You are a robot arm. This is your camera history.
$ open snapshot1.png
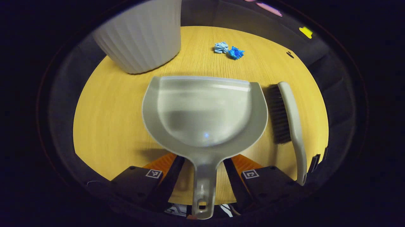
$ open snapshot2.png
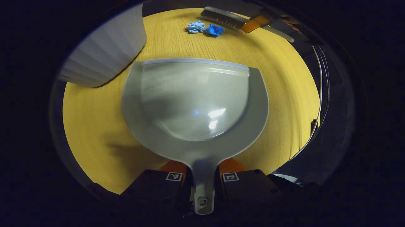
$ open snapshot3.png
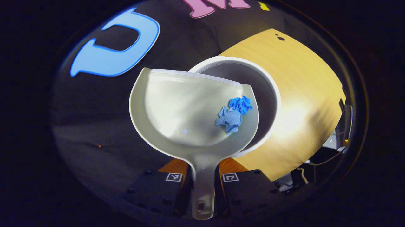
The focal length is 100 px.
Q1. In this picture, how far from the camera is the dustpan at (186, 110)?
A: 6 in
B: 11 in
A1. A

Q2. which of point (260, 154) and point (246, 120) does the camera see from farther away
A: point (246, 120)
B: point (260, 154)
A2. B

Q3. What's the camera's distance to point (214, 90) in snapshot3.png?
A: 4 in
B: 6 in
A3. B

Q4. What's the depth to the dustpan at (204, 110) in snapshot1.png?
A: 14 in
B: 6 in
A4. B

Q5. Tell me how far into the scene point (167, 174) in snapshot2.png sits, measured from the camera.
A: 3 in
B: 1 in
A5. A

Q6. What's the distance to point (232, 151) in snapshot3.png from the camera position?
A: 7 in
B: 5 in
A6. B

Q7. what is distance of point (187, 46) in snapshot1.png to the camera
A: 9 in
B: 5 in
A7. A

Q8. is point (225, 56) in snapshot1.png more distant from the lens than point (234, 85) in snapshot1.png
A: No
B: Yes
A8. B

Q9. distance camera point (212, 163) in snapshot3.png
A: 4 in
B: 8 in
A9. A

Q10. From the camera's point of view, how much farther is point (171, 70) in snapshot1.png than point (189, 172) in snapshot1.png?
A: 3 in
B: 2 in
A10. B

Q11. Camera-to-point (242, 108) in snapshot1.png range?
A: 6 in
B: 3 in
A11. A

